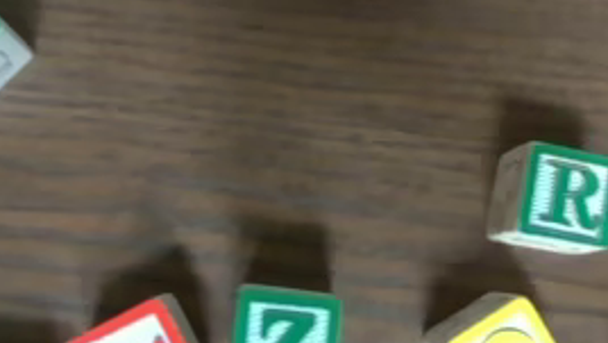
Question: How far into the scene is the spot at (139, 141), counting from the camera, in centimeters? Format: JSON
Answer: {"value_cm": 24.0}

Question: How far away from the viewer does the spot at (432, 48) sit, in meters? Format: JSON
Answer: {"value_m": 0.250}

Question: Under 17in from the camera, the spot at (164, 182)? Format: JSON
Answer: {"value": true}

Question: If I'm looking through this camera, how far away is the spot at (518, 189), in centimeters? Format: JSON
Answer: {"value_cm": 22.0}

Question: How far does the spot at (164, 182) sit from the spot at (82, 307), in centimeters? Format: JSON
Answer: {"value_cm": 4.7}

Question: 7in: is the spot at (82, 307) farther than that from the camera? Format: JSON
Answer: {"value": true}

